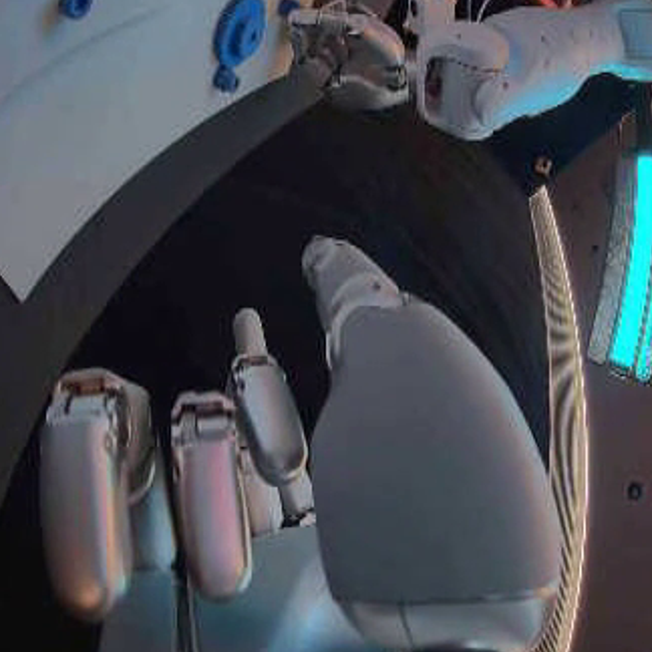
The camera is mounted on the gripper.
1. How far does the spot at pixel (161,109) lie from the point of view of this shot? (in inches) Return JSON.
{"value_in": 7.2}
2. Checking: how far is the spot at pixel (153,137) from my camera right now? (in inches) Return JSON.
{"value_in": 7.6}
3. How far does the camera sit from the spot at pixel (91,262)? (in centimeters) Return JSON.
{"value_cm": 19.8}
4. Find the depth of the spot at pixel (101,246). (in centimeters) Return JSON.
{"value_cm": 20.5}
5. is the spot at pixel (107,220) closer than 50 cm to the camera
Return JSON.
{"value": true}
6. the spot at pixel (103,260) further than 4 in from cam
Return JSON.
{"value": true}
